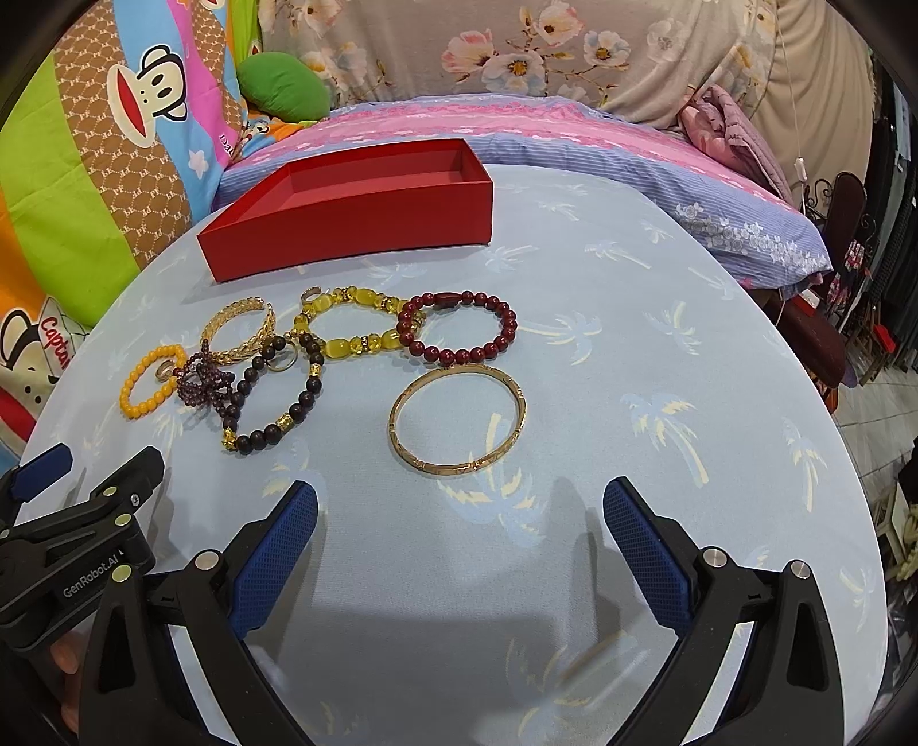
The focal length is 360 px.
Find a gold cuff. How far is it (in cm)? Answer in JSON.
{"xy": [444, 470], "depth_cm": 13.9}
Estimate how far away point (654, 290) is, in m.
0.222
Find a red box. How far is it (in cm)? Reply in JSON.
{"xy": [422, 193], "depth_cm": 22.0}
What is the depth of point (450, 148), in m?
0.388
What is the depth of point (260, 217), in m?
0.216
